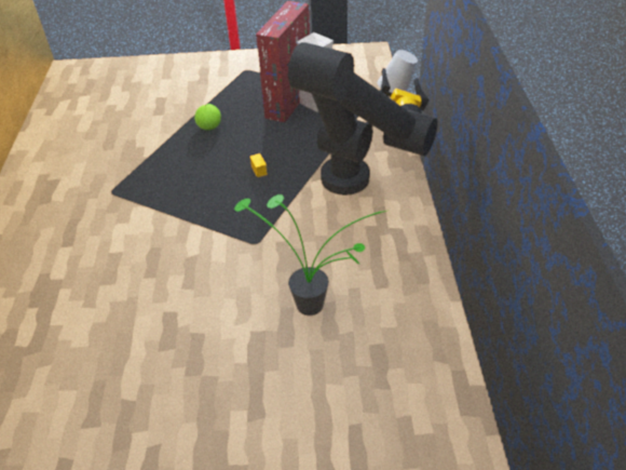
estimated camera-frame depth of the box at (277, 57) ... 164 cm.
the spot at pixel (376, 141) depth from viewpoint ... 171 cm.
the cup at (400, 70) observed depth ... 168 cm.
